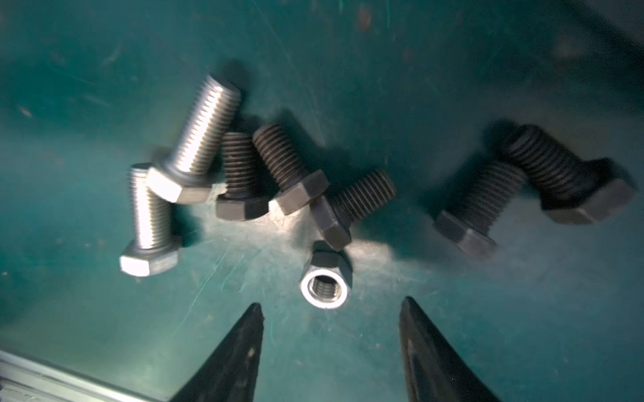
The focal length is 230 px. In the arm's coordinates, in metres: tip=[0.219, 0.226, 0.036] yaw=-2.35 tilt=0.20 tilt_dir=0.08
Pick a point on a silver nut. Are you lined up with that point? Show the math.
Silver nut: pixel (324, 283)
Going straight down, the gripper lands at: (327, 292)
Error right in the image ~ -0.002 m
Error up in the image ~ 0.001 m
Image right, in the arm's axes = (cos(yaw), sin(yaw)) = (cos(-2.35), sin(-2.35)) = (-0.703, -0.711)
Image up, in the arm's axes = (-sin(yaw), cos(yaw)) = (0.711, -0.703)
Move = error right * image right + error up * image up = -0.002 * (-0.703, -0.711) + 0.001 * (0.711, -0.703) = (0.002, 0.001) m
Target = tip + move = (0.219, 0.226) + (0.002, 0.001) = (0.221, 0.227) m
Distance to move = sqrt(0.002**2 + 0.001**2) = 0.002 m
Lined up (within 0.02 m)? 0.002 < 0.02, so yes
